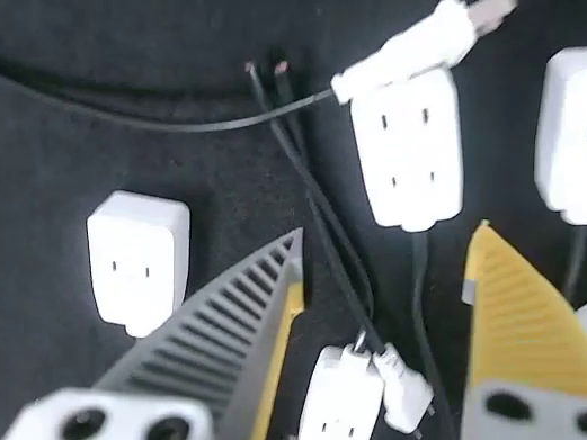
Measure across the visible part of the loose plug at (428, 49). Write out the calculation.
Actual size ≈ 1.4 cm
Edge pixels: (411, 26), (440, 66)
Size in the image = √((440 - 411)² + (66 - 26)²) = 49 px
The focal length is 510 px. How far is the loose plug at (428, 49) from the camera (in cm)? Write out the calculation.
Depth = focal length · actual size / size in the image = 510 · 1.4 / 49 = 14.6 cm
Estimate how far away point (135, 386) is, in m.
0.080
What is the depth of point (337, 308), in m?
0.208
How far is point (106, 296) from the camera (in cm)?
18.2
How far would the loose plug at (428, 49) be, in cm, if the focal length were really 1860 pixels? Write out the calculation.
Depth = focal length · actual size / size in the image = 1860 · 1.4 / 49 = 53.1 cm
